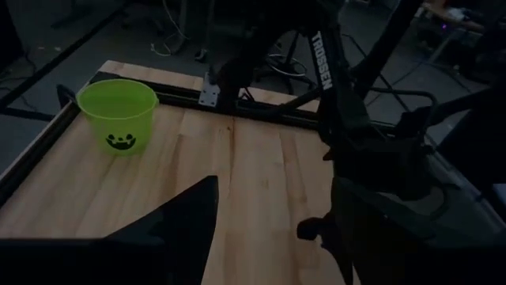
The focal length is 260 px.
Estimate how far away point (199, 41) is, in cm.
313.9
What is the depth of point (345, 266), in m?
0.407
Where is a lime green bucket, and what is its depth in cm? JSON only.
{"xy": [118, 101], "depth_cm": 58.5}
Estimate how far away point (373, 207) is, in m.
0.076
